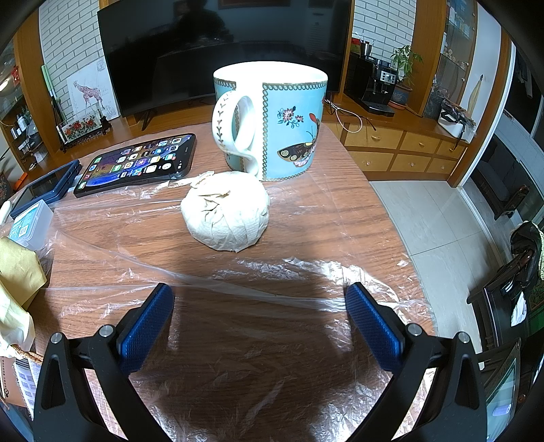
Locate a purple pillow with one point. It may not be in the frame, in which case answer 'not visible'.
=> not visible
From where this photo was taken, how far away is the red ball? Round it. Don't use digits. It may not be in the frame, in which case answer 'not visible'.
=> not visible
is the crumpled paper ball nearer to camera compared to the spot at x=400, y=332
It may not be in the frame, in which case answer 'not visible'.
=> no
